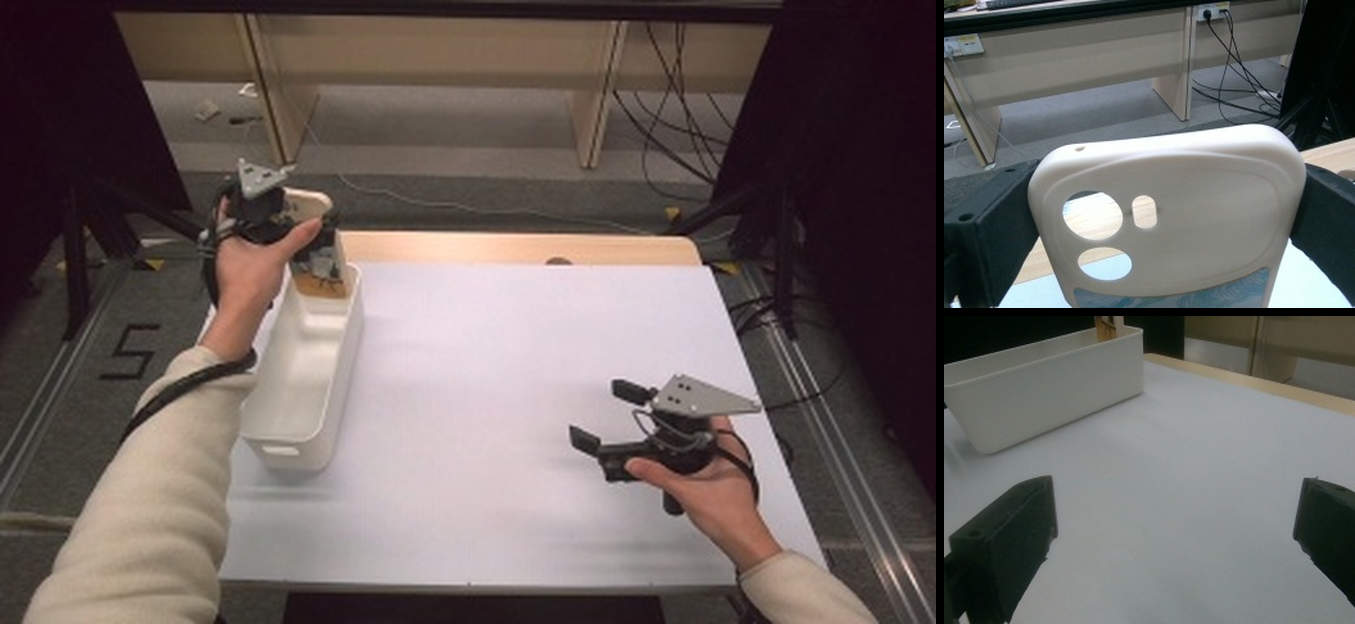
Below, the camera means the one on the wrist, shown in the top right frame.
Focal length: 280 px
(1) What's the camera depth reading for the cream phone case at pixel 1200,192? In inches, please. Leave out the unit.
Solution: 3.2
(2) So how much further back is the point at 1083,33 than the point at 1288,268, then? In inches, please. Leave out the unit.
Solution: 40.3
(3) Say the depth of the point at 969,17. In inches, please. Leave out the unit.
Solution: 29.2
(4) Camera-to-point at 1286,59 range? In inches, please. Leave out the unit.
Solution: 90.8
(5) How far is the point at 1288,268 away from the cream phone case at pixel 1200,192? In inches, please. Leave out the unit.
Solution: 10.8
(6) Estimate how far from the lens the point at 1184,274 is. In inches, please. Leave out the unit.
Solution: 3.6
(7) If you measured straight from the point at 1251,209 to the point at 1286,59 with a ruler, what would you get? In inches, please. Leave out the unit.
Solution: 102.0
